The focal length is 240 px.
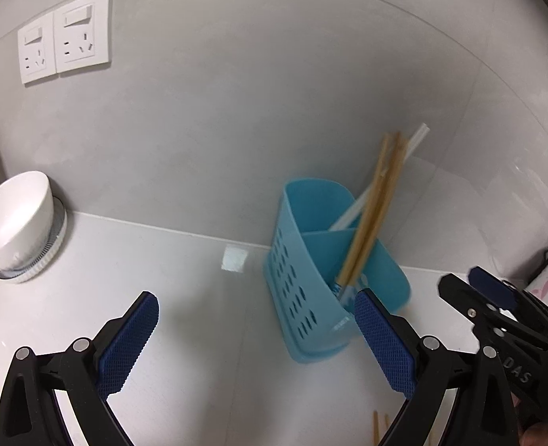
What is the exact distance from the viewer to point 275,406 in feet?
0.67

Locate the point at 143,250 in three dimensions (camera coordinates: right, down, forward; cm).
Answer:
(-18.0, 3.8, 30.2)

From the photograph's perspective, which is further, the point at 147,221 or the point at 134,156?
the point at 147,221

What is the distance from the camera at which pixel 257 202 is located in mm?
294

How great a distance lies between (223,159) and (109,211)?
0.691 ft

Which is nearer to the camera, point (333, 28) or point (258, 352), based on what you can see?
point (333, 28)

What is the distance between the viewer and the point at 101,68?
6.57 inches

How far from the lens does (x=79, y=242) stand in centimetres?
28.0

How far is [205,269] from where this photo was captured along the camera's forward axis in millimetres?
306

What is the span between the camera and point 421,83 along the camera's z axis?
6.99 inches

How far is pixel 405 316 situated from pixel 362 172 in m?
0.23

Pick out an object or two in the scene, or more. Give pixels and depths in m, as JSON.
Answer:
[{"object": "pale white stick", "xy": [412, 142], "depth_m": 0.213}]

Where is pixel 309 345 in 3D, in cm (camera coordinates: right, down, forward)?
(3.7, 12.0, 21.8)

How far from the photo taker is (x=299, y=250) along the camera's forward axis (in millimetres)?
204

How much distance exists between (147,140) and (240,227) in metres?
0.17

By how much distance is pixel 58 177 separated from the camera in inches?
10.33

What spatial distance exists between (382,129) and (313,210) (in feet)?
0.39

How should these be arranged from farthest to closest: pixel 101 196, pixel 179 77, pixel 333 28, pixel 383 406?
pixel 101 196
pixel 383 406
pixel 179 77
pixel 333 28
